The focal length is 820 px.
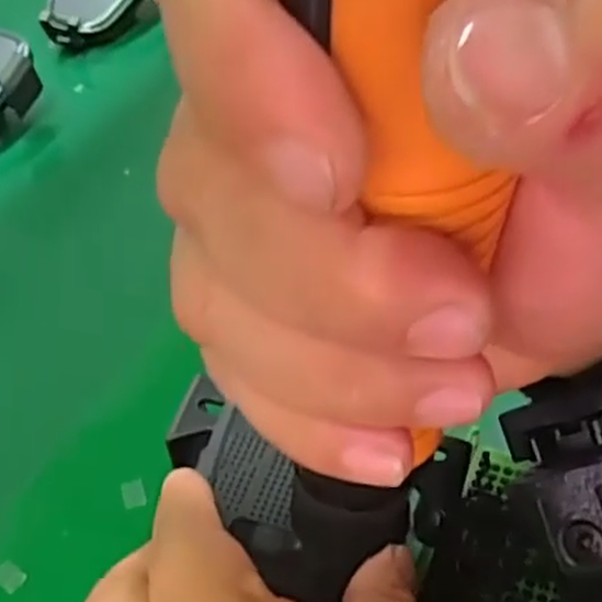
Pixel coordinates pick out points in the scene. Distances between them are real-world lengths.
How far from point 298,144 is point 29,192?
45.4cm

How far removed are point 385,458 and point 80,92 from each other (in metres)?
0.483

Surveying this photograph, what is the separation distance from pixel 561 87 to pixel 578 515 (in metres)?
0.130

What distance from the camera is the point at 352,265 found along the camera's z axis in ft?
0.391

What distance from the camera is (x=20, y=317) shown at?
540 millimetres

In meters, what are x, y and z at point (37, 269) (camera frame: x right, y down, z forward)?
(-0.172, -0.019, 0.537)

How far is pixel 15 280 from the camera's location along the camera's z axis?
0.534m

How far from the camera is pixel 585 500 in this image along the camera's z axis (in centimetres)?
19.3

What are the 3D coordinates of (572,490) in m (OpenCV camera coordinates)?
(0.065, 0.046, 0.194)

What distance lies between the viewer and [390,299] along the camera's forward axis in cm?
12.1

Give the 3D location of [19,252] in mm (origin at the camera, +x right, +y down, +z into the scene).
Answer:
(-182, -30, 530)

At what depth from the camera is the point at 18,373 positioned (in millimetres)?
545

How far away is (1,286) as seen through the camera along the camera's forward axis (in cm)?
53.1

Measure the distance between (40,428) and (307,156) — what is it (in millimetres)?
496

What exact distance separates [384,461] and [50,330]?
449 mm

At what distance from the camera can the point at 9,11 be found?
0.660 meters

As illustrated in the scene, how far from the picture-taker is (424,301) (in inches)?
4.79
